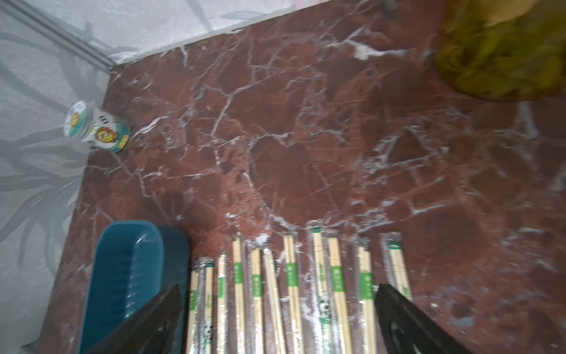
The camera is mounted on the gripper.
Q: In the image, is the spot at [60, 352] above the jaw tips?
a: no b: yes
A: a
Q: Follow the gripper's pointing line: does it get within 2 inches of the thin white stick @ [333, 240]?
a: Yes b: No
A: b
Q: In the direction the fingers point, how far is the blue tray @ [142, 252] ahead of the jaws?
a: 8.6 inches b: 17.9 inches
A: a
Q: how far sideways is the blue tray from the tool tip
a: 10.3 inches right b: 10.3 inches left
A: b
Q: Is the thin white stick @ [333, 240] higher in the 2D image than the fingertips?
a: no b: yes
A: b
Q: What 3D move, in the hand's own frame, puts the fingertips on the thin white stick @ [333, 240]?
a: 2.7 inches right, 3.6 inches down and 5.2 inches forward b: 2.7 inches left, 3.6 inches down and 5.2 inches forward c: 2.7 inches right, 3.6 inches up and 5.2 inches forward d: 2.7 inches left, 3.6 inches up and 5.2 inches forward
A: a
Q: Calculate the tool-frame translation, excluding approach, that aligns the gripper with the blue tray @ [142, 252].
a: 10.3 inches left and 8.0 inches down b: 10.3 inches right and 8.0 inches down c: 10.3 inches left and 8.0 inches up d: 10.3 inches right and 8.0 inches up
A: a
